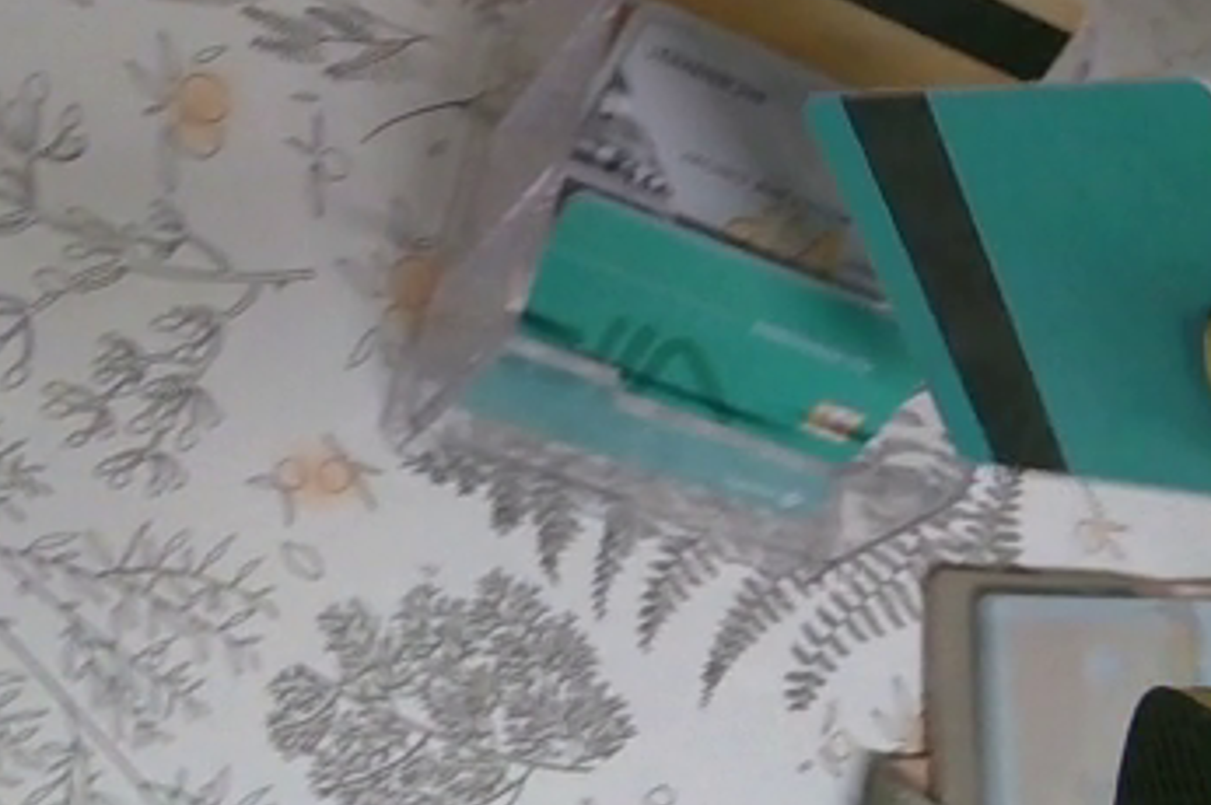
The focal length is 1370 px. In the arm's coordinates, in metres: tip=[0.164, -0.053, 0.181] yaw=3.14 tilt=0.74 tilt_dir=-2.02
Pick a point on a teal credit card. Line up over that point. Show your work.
Teal credit card: at (1100, 260)
Where the gripper would land: (110, 624)
Offset right in the image ≈ 0.118 m
Offset up in the image ≈ 0.051 m
Image right, in the arm's axes = (cos(yaw), sin(yaw)) = (cos(3.14), sin(3.14)) = (-1.000, 0.002)
Image up, in the arm's axes = (-sin(yaw), cos(yaw)) = (-0.002, -1.000)
Move = offset right × image right + offset up × image up = 0.118 × (-1.000, 0.002) + 0.051 × (-0.002, -1.000) = (-0.118, -0.051) m
Goal = tip + move = (0.164, -0.053) + (-0.118, -0.051) = (0.046, -0.104) m
Distance to move = √((-0.118)² + (-0.051)²) = 0.129 m
Lined up to begin with (within 0.02 m)? 0.129 ≥ 0.02, so no
